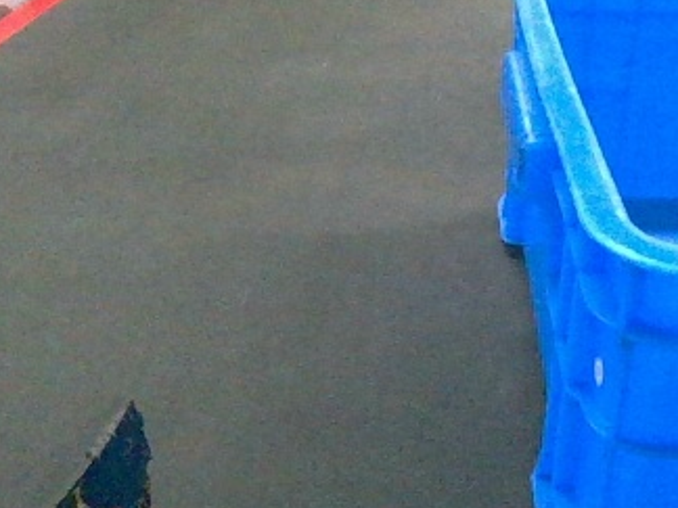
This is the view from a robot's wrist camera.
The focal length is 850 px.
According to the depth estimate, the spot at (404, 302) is 19.6 inches from the camera.
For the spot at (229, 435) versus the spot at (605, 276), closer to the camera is the spot at (605, 276).
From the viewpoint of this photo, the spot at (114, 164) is 26.8 inches away.
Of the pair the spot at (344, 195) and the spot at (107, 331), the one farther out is the spot at (344, 195).
